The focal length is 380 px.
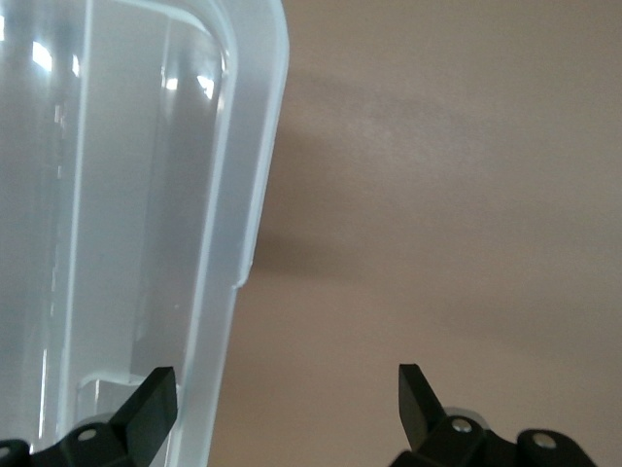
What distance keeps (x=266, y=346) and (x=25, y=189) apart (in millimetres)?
228

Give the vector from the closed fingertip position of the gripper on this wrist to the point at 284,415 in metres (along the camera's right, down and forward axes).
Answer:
(-0.016, 0.106, 0.179)

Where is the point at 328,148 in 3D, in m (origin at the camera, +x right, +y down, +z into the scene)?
(0.011, -0.066, 0.285)

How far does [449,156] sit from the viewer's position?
0.937ft

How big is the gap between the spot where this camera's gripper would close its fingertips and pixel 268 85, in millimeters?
126

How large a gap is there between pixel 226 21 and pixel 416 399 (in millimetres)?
192

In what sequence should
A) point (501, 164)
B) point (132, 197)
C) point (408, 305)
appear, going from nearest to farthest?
point (132, 197) → point (501, 164) → point (408, 305)

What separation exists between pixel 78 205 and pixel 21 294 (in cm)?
11.9

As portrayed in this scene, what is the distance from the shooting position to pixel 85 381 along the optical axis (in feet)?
0.908

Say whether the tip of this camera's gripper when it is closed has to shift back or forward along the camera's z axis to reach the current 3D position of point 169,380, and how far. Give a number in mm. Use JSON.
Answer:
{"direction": "back", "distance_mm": 22}

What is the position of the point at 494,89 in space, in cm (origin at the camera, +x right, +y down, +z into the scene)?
(13.2, -10.7, 27.3)

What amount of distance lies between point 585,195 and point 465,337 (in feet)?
0.486

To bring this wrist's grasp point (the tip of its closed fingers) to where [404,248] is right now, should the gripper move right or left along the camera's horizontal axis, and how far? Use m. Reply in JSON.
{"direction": "right", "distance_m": 0.085}

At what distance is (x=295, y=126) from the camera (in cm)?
28.1

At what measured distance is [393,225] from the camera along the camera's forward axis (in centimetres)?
30.1

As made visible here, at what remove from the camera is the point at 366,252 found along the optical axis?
306 mm

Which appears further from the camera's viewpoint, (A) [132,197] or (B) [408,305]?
(B) [408,305]

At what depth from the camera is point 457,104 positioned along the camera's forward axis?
27.6 cm

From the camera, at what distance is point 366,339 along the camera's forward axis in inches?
12.81

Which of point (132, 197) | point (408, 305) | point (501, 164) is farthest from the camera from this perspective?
point (408, 305)

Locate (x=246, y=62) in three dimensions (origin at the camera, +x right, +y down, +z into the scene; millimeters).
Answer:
(-30, -78, 169)

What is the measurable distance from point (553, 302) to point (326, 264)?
0.195m

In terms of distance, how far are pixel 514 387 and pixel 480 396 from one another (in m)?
0.031

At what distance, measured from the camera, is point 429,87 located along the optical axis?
0.898 feet

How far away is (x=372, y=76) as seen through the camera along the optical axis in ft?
0.893
